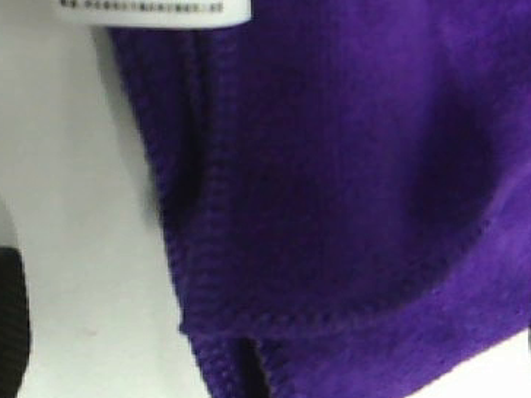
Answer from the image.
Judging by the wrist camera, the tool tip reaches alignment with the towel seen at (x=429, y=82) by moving up.
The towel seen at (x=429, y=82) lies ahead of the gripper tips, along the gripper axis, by 1.3 inches.
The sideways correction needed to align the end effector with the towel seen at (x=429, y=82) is 1.2 inches right.
